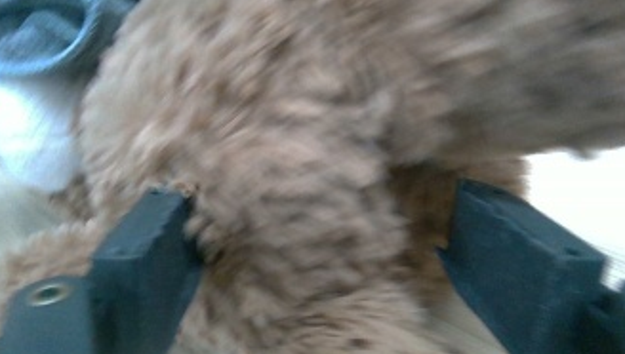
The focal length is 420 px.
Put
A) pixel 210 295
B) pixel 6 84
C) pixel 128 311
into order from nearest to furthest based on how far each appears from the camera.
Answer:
pixel 128 311, pixel 210 295, pixel 6 84

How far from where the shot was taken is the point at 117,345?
0.067 metres

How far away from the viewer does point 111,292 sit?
66 mm

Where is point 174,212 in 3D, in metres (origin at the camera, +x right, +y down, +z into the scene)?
(-0.027, 0.007, 0.080)

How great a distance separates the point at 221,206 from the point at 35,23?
135 millimetres

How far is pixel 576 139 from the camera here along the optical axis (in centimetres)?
8.0

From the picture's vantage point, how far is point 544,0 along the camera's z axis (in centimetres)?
7.1

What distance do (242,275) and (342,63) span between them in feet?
0.151

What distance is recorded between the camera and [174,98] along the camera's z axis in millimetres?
87

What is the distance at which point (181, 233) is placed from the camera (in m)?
0.082

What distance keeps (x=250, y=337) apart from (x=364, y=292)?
2.5 cm

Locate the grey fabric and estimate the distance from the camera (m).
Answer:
(37, 19), 0.156 m

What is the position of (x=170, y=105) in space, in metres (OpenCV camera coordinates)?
(-0.030, -0.015, 0.087)

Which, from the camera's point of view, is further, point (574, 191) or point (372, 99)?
point (574, 191)

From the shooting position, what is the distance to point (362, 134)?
3.12 inches

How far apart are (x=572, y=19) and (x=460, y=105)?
21mm

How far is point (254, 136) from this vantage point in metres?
0.081

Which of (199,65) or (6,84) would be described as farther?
(6,84)
